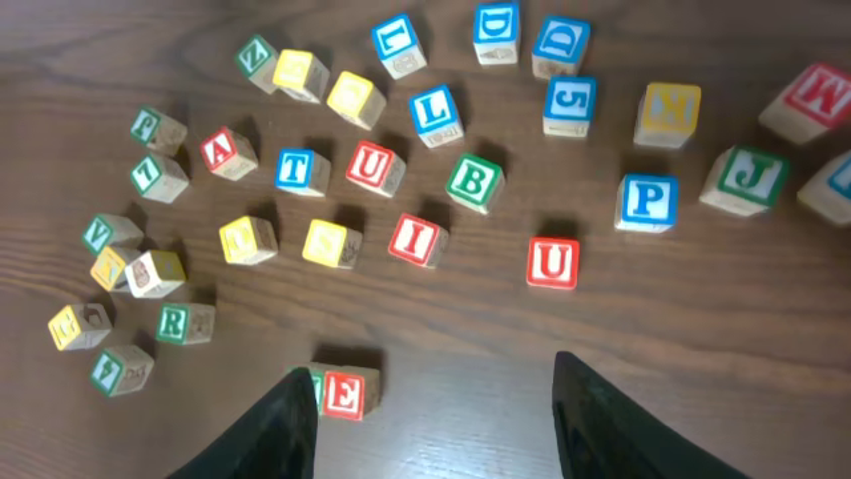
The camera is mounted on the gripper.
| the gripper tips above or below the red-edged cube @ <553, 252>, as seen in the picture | Below. |
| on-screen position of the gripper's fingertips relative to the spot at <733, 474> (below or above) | Above. |
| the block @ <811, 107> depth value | 0.24 m. |
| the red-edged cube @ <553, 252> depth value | 0.27 m. |
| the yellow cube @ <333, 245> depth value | 0.32 m. |
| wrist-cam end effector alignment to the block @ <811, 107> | 0.22 m to the right, 0.04 m up. |
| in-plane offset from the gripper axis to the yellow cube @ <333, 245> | 0.07 m to the left, 0.07 m down. |
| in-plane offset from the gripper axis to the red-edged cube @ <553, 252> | 0.08 m to the right, 0.05 m down. |
